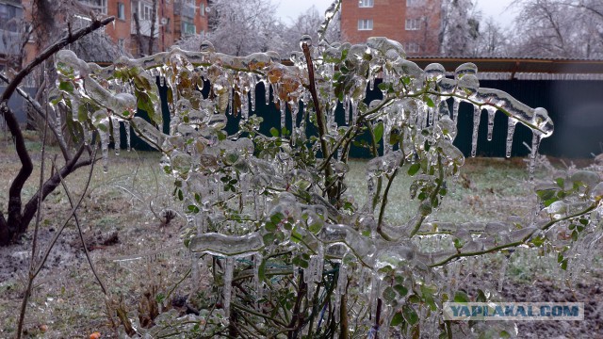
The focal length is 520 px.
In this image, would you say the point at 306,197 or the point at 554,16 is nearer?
the point at 306,197

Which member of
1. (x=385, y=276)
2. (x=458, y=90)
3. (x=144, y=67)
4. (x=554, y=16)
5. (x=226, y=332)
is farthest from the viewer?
(x=554, y=16)

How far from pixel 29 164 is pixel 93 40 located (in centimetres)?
1106

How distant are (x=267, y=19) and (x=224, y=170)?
22.2 m

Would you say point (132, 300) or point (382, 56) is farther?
point (132, 300)

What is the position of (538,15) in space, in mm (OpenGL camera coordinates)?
(10027, 6518, -22172)

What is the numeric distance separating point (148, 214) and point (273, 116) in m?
7.28

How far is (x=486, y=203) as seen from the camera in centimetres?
699

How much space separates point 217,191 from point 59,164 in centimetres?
855

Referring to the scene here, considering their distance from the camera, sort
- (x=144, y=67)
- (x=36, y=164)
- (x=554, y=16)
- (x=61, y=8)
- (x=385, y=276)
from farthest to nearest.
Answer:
(x=554, y=16) > (x=61, y=8) > (x=36, y=164) > (x=144, y=67) > (x=385, y=276)

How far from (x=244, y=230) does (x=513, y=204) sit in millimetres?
5857

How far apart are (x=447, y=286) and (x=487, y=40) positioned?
29795mm

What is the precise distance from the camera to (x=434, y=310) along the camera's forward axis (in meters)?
0.91

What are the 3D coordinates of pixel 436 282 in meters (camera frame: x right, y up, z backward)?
(0.27, -0.22, -1.04)

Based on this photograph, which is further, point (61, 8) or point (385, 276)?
point (61, 8)

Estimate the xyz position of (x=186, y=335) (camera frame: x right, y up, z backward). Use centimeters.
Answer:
(-37, -53, -167)

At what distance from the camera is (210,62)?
53.5 inches

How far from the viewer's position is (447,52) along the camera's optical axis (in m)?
27.7

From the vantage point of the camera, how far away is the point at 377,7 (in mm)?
28578

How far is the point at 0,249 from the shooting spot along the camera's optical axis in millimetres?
4570

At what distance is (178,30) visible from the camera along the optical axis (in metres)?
27.5

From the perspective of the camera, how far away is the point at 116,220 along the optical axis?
18.7 feet

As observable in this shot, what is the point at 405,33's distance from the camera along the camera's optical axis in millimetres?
29172
